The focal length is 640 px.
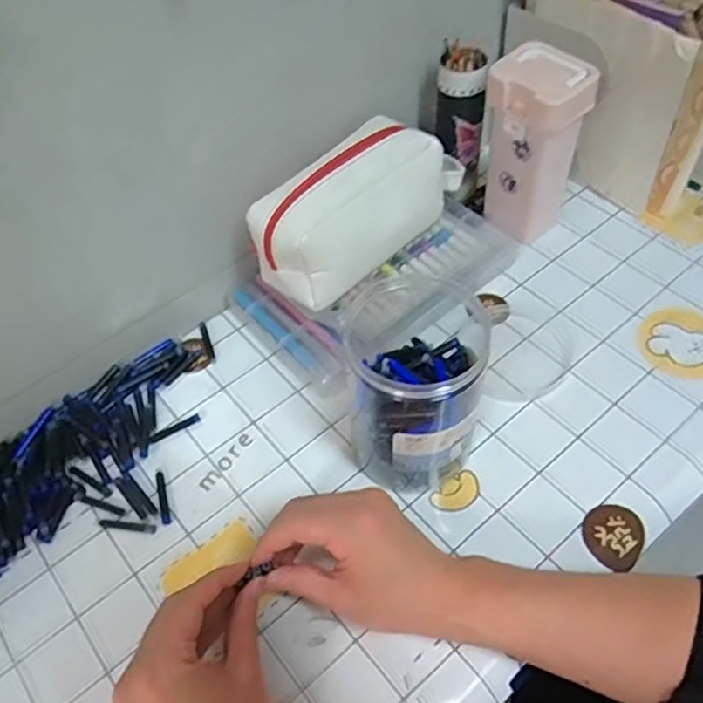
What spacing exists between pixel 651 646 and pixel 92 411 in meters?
0.47

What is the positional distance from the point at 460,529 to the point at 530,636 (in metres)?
0.11

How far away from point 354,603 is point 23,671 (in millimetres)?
243

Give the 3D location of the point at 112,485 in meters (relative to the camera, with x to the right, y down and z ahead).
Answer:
(-0.201, 0.112, 0.537)

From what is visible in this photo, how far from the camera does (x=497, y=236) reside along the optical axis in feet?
2.25

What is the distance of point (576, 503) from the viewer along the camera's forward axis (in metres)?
0.51

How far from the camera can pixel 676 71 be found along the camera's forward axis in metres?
0.56

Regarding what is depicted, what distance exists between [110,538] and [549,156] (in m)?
0.51

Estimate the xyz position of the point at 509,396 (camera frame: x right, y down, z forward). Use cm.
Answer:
(14.0, 4.0, 56.8)

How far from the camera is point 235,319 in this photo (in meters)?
0.64

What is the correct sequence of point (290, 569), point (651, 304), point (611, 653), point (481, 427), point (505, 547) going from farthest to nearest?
point (651, 304) > point (481, 427) > point (505, 547) > point (290, 569) > point (611, 653)

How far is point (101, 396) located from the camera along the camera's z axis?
1.905ft

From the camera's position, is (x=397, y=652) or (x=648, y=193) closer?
(x=397, y=652)

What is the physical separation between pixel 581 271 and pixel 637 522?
0.892 feet

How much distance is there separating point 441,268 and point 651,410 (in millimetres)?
223

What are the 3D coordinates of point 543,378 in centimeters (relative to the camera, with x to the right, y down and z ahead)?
(17.3, 2.4, 57.7)

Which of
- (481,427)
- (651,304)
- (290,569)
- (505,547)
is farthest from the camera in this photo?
(651,304)

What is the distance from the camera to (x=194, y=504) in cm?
52.3

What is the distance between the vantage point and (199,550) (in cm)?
49.8

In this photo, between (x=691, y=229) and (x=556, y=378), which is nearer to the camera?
(x=556, y=378)

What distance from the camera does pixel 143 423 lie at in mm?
565

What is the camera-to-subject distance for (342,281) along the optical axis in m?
0.55

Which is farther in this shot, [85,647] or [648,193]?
[648,193]
